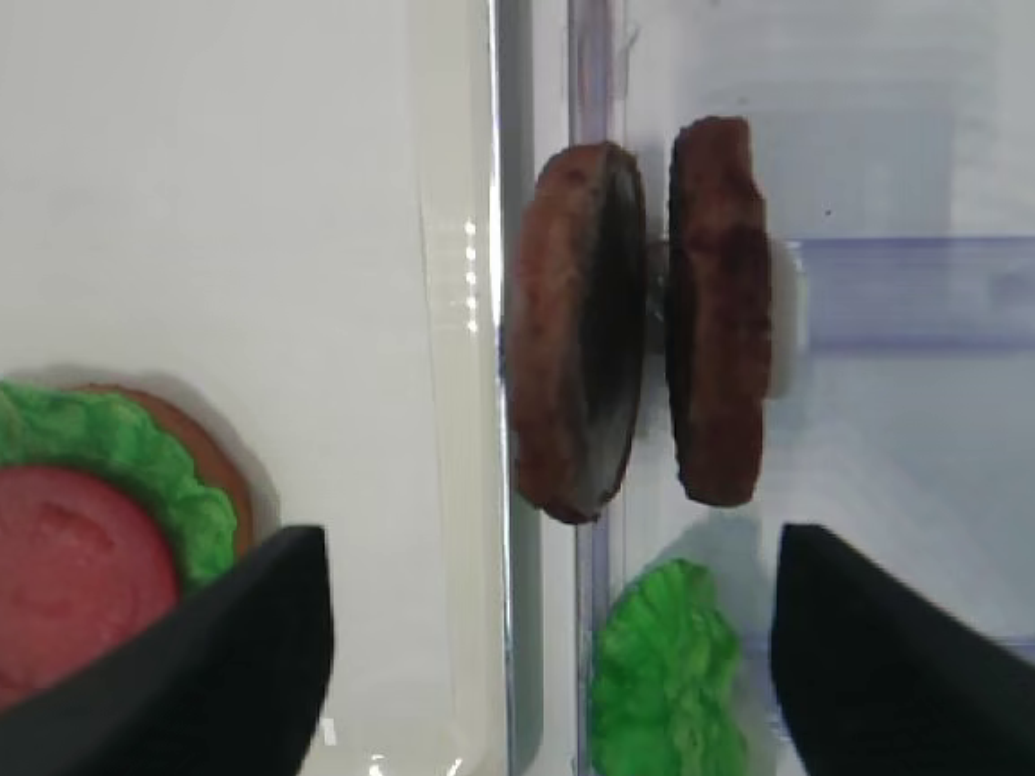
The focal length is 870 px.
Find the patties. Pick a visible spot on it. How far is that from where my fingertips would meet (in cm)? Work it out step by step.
Where the fingertips would meet: pixel (550, 581), depth: about 12.2 cm
Patties: pixel (720, 305), depth: about 16.7 cm
Forward = object depth - fingertip depth = 16.7 - 12.2 = 4.5 cm
Right of the fingertips: about 3.2 cm
Down from the fingertips: about -4.4 cm
Distance = sqrt(forward^2 + right^2 + down^2) = sqrt(4.5^2 + 3.2^2 + (-4.4)^2) = 7.1 cm
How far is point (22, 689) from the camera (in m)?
0.26
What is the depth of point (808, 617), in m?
0.11
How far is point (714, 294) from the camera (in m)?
0.17
